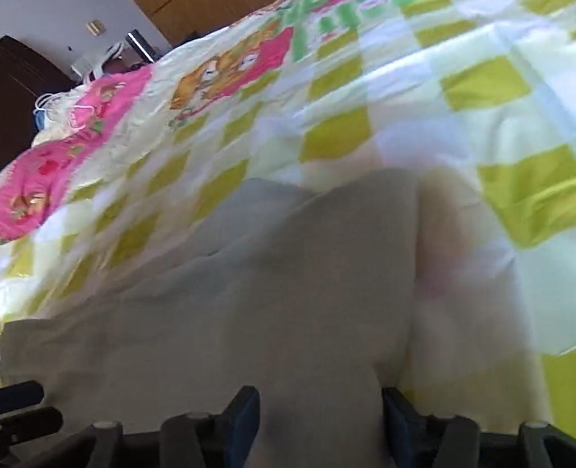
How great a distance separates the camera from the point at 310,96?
390 millimetres

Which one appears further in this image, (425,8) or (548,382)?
(425,8)

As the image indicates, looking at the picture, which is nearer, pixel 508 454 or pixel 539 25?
pixel 508 454

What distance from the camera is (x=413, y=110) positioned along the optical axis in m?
0.279

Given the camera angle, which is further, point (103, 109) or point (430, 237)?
point (103, 109)

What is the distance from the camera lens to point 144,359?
20.2cm

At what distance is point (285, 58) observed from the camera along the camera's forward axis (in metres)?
0.547

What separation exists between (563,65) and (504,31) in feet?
0.265

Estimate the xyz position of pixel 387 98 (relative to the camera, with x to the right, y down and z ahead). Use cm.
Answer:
(7.3, -10.5, 30.7)

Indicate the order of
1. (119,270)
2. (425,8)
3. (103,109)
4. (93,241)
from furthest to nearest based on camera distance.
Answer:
(103,109), (93,241), (425,8), (119,270)

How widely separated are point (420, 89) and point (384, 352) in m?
0.222

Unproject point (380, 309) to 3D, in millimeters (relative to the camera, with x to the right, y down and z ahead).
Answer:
(35, 28, 156)

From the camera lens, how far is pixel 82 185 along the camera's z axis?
744 millimetres

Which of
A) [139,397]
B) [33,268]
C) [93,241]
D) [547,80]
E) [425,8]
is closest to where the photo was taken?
[139,397]

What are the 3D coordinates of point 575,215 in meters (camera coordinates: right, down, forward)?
(0.130, -0.013, 0.162)

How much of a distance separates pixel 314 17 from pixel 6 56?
4.425 ft

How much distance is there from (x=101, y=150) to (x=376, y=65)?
2.264 ft

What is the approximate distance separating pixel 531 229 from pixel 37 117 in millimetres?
1543

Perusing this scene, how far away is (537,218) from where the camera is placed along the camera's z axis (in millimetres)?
174

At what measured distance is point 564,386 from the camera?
0.119 m

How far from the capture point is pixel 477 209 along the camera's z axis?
19.2cm

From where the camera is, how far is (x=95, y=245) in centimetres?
48.4

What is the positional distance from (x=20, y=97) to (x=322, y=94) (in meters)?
1.389
